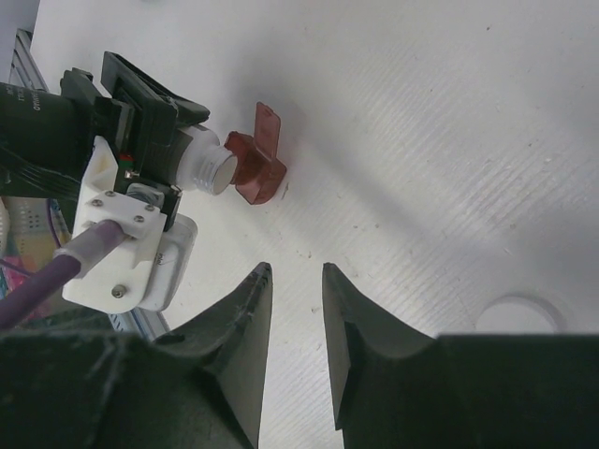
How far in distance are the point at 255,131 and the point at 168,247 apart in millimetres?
153

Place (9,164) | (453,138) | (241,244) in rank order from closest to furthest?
(9,164), (453,138), (241,244)

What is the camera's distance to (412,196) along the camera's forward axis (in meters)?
0.235

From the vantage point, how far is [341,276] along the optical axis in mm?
125

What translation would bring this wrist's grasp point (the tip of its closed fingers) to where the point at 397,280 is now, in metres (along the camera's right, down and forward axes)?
(0.066, 0.018, 0.095)

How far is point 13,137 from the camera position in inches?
6.58

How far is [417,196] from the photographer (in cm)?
23.3

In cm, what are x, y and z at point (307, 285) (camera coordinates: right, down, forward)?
(0.5, 4.7, 29.3)

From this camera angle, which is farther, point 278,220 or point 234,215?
point 234,215

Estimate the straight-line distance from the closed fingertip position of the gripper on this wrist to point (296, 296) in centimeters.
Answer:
15.6

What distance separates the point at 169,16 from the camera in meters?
0.385

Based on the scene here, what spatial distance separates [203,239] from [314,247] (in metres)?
0.138

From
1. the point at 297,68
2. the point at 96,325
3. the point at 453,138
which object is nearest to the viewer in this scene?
the point at 453,138

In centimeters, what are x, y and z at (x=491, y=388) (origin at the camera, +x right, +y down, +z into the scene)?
(1.7, 1.4, 3.2)

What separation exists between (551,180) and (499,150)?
0.101 feet

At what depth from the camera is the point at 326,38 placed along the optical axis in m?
0.268

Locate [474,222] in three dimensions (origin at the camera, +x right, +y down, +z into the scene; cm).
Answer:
(10.2, -0.3, 21.3)

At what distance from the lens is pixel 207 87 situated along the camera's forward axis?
0.353 meters

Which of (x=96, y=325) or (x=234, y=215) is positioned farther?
(x=96, y=325)

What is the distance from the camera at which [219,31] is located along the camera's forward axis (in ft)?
1.109

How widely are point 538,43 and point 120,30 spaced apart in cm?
46.2

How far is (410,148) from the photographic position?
234 mm

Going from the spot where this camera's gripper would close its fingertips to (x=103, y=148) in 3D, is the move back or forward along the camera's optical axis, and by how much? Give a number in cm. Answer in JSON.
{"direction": "forward", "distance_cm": 2.0}

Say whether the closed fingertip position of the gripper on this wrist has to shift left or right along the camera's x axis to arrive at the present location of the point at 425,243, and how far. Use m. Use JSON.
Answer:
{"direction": "right", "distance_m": 0.081}

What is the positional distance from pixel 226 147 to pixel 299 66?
8.6 centimetres

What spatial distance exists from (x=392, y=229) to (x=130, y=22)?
1.344ft

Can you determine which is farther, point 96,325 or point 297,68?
point 96,325
